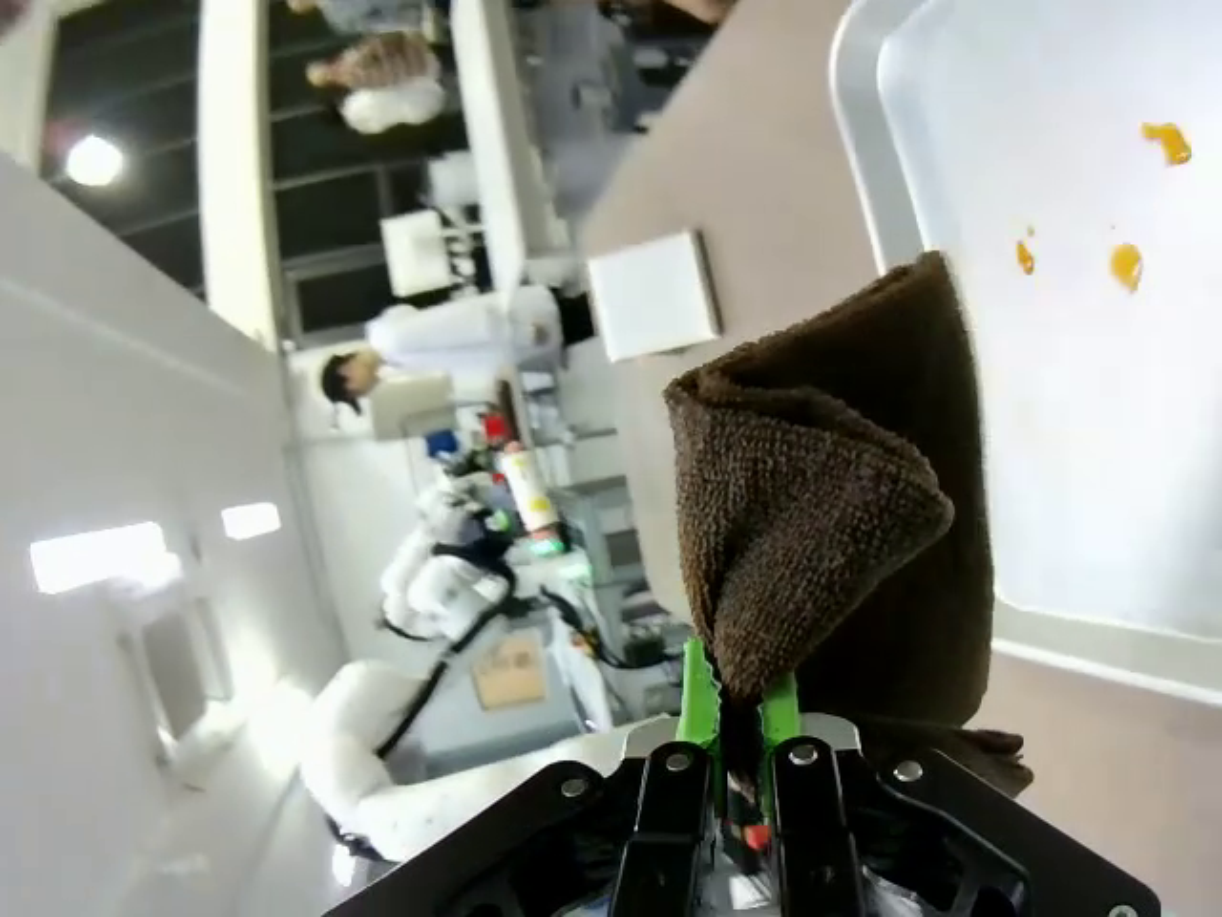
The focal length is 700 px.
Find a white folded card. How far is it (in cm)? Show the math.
Position in the image: (655, 297)
Endpoints: (596, 315), (712, 281)
Size in the image = sqrt((712 - 596)^2 + (315 - 281)^2) = 121 px
Physical size ≈ 11.9 cm
Depth = focal length * physical size / size in the image = 700 * 11.9 / 121 = 68.8 cm
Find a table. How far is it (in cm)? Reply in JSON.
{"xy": [743, 170], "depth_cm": 52.1}
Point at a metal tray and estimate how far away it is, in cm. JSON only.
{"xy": [1070, 442], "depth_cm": 27.4}
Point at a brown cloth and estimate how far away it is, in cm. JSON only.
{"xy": [820, 499], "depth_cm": 11.4}
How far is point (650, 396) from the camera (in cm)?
89.2
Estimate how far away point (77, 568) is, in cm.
199.0
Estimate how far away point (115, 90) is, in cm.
426.0
